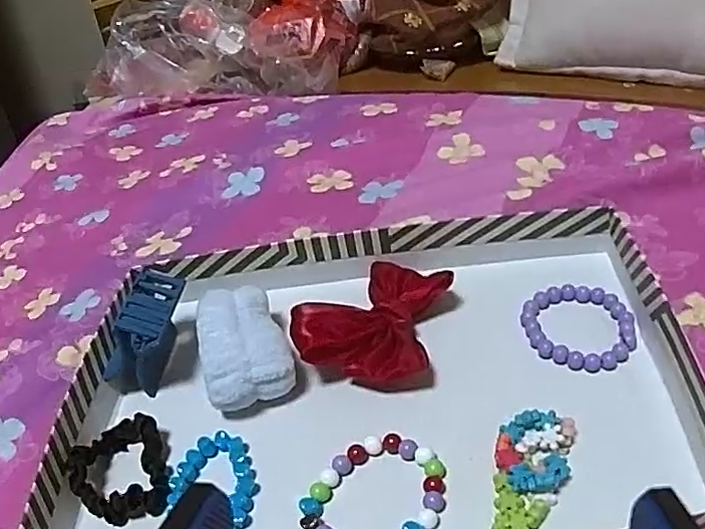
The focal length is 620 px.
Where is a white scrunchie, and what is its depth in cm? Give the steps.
Position in the image: (247, 347)
Endpoints: (200, 358), (283, 334)
Size in pixels = sqrt((283 - 200)**2 + (358 - 334)**2) = 86 px
Physical size ~ 4.6 cm
Depth = focal length * physical size / size in pixels = 620 * 4.6 / 86 = 33.2 cm
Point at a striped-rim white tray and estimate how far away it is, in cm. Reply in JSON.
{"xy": [683, 364], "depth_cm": 28.4}
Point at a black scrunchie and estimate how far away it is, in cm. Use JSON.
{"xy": [118, 469], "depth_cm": 30.5}
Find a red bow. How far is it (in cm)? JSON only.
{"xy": [374, 327], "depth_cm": 33.4}
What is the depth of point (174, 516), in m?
0.10
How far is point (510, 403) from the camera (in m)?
0.31
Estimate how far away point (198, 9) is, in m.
0.86
